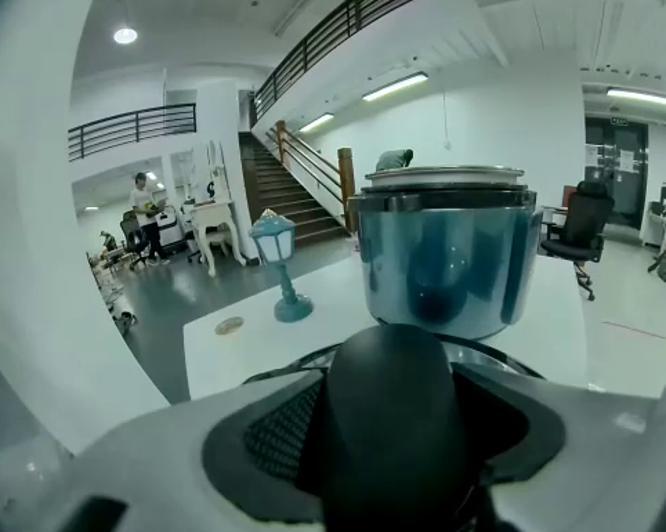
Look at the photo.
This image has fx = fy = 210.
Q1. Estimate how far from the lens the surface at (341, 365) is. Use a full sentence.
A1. Along the camera's viewing axis, the surface at (341, 365) is 10.6cm out.

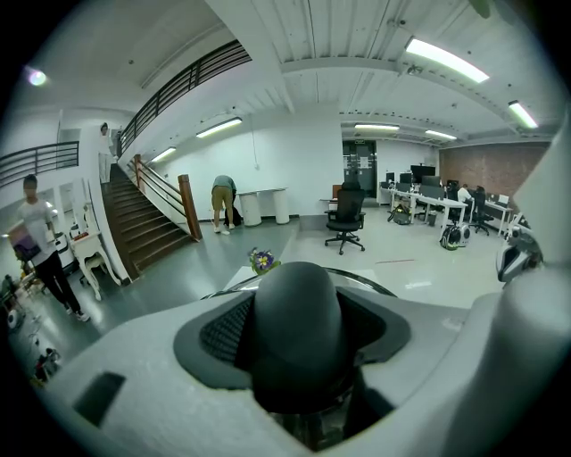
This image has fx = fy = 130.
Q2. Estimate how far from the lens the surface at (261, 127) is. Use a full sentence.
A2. Along the camera's viewing axis, the surface at (261, 127) is 262.5cm out.

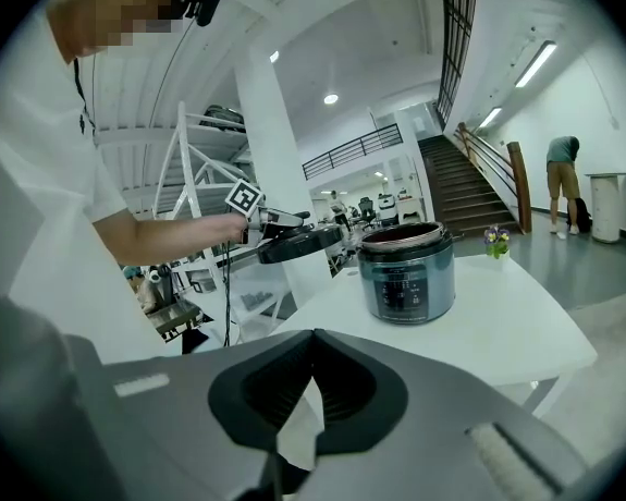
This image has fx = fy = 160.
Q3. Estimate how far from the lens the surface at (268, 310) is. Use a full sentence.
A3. Along the camera's viewing axis, the surface at (268, 310) is 176.2cm out.

